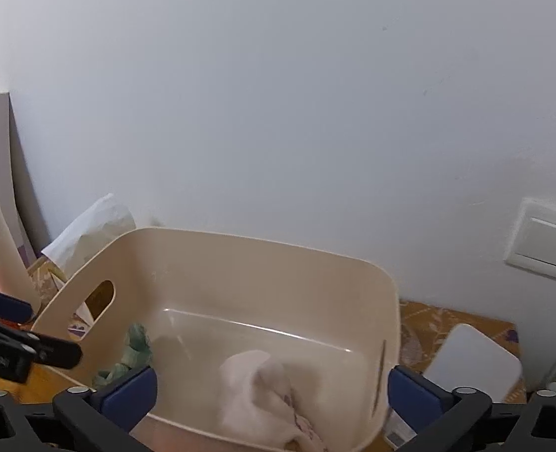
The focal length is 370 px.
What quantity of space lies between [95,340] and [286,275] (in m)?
0.185

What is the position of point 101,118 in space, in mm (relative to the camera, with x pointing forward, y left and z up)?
(411, 218, 140)

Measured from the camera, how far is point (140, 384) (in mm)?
102

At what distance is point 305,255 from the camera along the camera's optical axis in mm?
305

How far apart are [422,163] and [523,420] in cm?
28.9

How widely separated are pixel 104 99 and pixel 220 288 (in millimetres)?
270

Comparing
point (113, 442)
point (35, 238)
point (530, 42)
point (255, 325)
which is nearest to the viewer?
point (113, 442)

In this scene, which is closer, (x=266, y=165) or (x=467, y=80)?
(x=467, y=80)

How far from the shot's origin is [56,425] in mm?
68

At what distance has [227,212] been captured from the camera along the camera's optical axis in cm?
43.0

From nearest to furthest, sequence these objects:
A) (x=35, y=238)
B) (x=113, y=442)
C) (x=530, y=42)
(x=113, y=442) → (x=530, y=42) → (x=35, y=238)

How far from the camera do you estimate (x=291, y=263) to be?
1.032 feet

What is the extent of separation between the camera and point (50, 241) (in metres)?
0.568

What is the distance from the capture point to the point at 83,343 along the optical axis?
27.9 centimetres

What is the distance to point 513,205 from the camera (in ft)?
0.988

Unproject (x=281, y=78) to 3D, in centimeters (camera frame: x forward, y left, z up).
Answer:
(33.0, -0.3, 14.0)

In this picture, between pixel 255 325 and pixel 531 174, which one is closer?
pixel 531 174

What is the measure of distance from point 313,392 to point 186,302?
166 mm

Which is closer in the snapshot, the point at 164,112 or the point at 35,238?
the point at 164,112

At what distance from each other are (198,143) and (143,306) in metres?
0.184

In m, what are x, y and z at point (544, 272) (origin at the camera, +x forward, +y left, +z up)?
(0.310, -0.277, -0.037)

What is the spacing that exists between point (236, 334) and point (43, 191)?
15.99 inches

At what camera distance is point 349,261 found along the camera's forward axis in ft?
0.953
